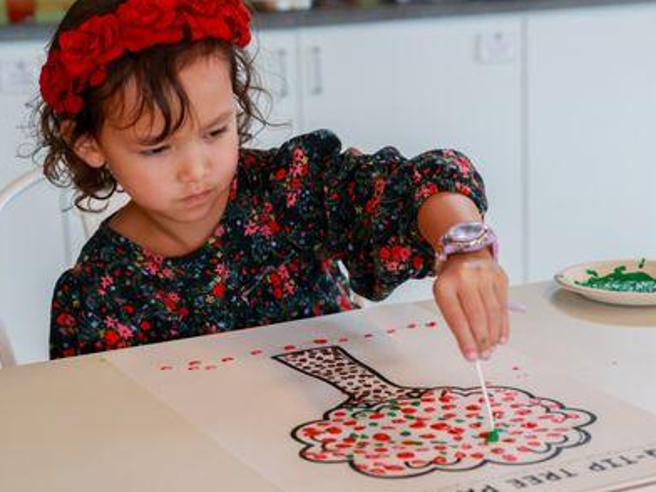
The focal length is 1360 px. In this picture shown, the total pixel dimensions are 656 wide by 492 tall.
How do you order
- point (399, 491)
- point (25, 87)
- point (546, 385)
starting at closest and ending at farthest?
1. point (399, 491)
2. point (546, 385)
3. point (25, 87)

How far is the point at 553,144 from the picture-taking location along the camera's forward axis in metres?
3.32

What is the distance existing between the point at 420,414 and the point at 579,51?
2.36 meters

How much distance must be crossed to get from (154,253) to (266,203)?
143 millimetres

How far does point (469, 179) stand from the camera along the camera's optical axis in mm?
1297

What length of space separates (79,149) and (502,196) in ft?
6.42

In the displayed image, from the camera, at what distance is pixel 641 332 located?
50.2 inches

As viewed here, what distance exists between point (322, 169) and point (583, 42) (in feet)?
6.20

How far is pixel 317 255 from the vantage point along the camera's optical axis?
1576 mm

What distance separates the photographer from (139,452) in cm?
101

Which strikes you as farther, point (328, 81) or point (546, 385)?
point (328, 81)

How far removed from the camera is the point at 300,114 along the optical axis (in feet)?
10.0

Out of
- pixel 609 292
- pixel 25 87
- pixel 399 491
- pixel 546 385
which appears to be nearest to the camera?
pixel 399 491

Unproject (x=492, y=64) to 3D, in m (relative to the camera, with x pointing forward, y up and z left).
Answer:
(3.21, 0.43, -0.39)

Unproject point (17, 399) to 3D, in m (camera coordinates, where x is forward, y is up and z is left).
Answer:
(1.15, -0.13, 0.26)

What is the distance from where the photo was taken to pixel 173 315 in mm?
1517

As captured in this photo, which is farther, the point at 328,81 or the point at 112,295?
the point at 328,81

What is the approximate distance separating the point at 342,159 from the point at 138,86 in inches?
11.2

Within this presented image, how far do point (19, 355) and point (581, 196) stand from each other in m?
1.42

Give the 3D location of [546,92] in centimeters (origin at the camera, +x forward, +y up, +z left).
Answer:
(328, 37, -53)

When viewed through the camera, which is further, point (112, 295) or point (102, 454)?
point (112, 295)

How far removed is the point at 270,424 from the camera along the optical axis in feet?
3.47

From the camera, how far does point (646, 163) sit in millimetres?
3430
